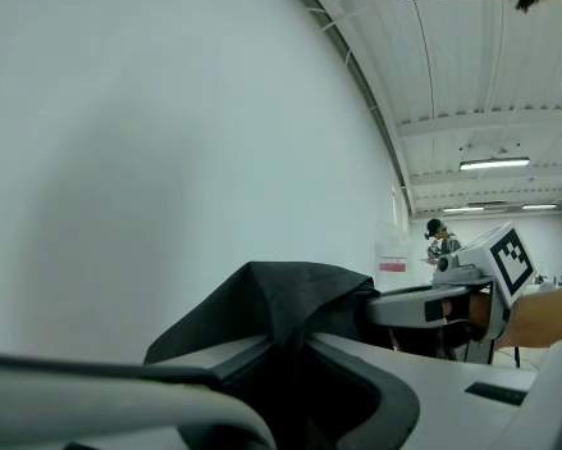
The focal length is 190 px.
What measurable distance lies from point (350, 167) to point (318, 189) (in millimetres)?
451

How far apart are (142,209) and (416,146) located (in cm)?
345.0

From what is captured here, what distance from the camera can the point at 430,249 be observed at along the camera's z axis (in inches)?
79.94

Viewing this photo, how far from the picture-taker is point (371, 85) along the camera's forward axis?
1433 mm

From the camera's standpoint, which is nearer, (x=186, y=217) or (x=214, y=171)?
(x=186, y=217)

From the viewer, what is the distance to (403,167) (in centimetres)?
281.7

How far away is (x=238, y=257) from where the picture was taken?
0.399 meters

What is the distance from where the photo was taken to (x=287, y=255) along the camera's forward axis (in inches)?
20.66

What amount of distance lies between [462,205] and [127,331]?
6.789m

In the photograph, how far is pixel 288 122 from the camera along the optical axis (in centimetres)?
59.1

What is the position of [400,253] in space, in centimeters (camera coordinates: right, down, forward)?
(81.8, 18.5, 118.7)

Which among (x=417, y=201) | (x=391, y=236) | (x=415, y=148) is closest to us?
(x=391, y=236)

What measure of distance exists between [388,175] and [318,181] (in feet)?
6.721

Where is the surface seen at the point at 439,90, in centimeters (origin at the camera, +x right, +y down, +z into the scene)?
(162.6, -143.9, 144.4)

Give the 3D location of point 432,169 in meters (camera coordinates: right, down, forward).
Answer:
(2.905, -1.116, 3.115)

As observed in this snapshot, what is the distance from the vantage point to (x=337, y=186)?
33.20 inches

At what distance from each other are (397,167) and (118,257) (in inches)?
150.03

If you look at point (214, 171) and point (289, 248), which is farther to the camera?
point (289, 248)

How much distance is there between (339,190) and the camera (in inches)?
34.22

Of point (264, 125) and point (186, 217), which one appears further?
point (264, 125)

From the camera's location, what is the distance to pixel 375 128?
1.925 m

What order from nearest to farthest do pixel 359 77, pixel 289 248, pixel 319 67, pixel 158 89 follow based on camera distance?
pixel 158 89 → pixel 289 248 → pixel 319 67 → pixel 359 77

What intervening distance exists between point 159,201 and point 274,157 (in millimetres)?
332
